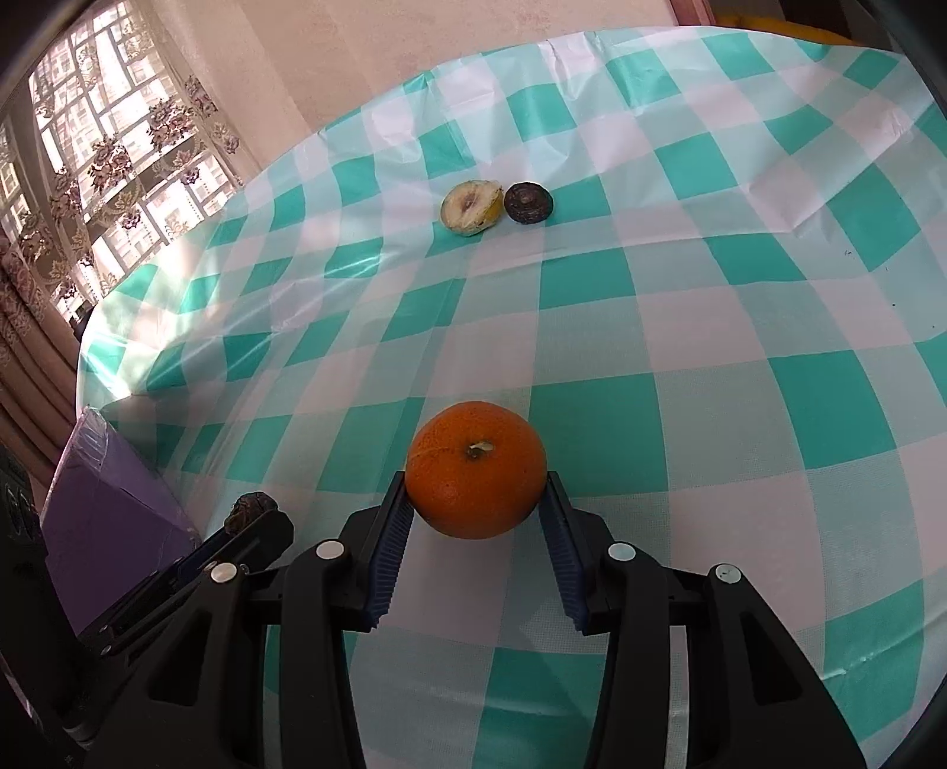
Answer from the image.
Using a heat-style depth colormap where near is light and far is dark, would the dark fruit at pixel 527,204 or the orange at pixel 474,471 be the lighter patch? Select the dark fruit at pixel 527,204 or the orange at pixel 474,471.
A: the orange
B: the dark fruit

A: the orange

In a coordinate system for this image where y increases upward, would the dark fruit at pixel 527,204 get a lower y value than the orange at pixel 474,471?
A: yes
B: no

B: no

